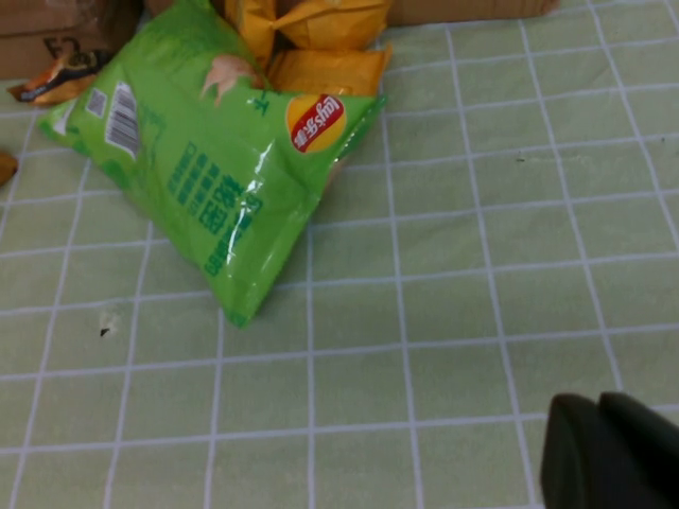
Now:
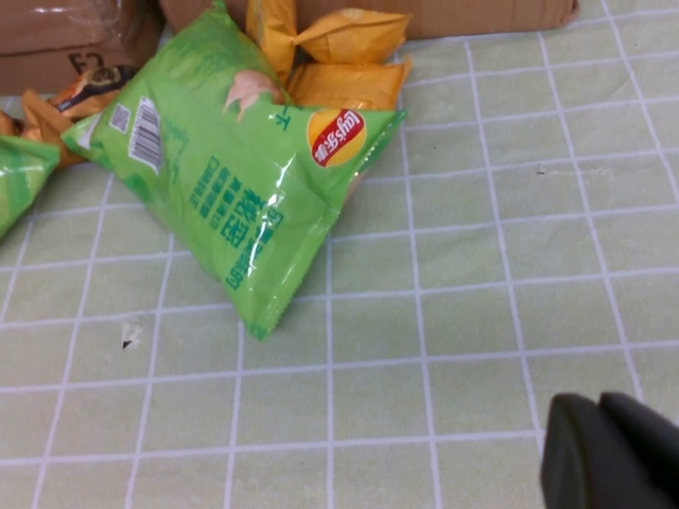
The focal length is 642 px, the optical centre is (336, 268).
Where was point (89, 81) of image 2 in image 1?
[65, 65]
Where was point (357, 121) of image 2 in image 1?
[336, 107]
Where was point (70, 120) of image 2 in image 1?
[46, 105]
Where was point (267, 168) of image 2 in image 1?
[246, 153]
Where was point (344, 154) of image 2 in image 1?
[323, 140]
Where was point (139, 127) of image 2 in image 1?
[116, 112]
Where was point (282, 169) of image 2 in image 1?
[261, 154]
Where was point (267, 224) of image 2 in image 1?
[246, 210]
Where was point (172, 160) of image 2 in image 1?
[149, 146]
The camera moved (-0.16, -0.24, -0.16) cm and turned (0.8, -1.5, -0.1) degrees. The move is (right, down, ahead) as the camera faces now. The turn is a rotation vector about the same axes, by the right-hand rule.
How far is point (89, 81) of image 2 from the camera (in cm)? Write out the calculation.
In image 1: (65, 65)
Lens distortion: small
Without the rotation = (65, 65) rotated by (-0.8, 1.5, 0.1) degrees = (86, 76)
Parallax in y = 76 − 81 = -5 px, too small to triangulate
Depth by eye ≈ 43.3 cm
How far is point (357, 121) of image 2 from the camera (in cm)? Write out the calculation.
In image 1: (336, 107)
Lens distortion: small
Without the rotation = (336, 107) rotated by (-0.8, 1.5, 0.1) degrees = (353, 116)
Parallax in y = 116 − 121 = -5 px, too small to triangulate
Depth by eye ≈ 32.8 cm
